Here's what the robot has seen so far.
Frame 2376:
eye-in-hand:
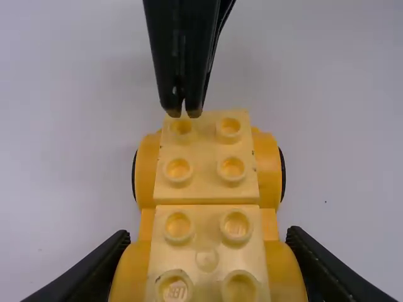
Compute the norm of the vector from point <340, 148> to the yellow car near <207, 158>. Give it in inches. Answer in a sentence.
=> The direct distance between point <340, 148> and the yellow car near <207, 158> works out to 3.5 in.
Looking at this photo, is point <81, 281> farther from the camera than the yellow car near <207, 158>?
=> no
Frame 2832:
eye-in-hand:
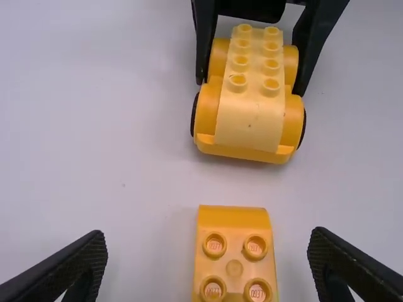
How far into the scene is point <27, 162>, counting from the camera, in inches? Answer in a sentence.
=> Point <27, 162> sits 5.7 in from the camera.
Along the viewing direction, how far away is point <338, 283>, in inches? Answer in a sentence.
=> From the lens, point <338, 283> is about 3.2 in away.
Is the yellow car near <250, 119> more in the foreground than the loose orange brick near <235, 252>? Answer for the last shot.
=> no
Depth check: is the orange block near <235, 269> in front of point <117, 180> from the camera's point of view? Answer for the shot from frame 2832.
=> yes
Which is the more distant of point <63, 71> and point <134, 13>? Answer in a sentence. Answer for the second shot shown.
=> Of the two, point <63, 71> and point <134, 13>, the farther is point <134, 13>.
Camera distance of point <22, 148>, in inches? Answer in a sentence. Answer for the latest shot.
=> From where the picture was taken, point <22, 148> is about 5.9 in away.
